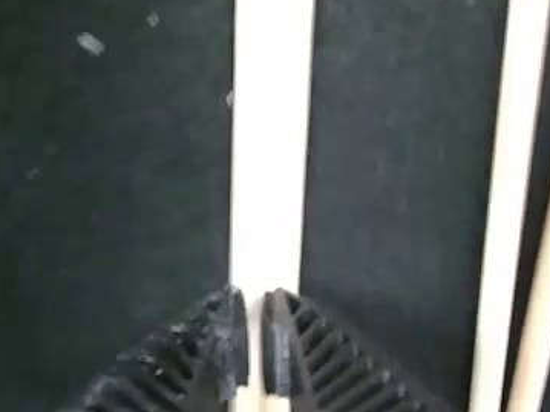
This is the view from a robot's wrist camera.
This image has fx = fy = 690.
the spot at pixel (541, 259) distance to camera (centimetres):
13.2
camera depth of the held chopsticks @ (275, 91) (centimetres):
12.0
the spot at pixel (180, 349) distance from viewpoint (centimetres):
11.0
